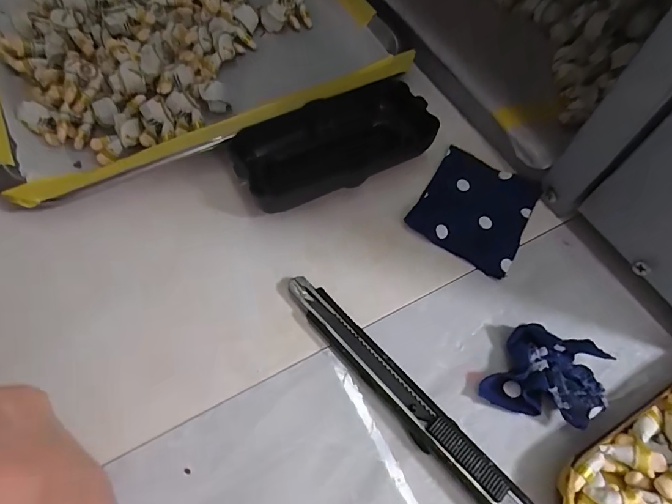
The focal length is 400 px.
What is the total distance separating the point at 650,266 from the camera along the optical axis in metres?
0.190

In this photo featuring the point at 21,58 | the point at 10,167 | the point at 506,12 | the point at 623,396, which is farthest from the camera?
the point at 506,12

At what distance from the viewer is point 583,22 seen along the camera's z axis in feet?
0.837

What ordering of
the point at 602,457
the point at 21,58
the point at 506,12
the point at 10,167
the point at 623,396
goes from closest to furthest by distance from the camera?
the point at 602,457, the point at 623,396, the point at 10,167, the point at 21,58, the point at 506,12

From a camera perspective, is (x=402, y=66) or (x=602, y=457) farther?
(x=402, y=66)

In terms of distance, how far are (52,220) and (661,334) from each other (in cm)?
32.1

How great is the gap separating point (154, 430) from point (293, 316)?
7.6cm

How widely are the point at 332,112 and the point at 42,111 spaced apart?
17.1 cm

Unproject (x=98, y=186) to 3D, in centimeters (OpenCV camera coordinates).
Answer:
(-12.9, -3.6, 21.8)

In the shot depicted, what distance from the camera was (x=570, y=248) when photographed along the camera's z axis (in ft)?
0.722

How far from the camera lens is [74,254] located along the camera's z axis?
8.41 inches

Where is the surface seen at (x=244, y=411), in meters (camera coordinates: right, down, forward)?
(-0.040, 0.070, 0.176)

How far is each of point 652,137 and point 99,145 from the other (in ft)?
0.917

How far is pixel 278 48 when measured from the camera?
0.297 metres

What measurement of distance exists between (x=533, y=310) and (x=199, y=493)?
0.565ft

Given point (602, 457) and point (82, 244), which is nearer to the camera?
point (602, 457)

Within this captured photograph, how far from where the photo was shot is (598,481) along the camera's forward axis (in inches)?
6.24

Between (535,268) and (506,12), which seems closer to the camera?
(535,268)

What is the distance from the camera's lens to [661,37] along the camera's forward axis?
5.87 inches

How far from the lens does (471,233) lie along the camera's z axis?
0.220 metres

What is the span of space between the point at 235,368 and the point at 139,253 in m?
0.081

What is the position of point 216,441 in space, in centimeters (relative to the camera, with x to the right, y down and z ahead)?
(-5.0, 8.0, 16.9)

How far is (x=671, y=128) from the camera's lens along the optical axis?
16.2 cm
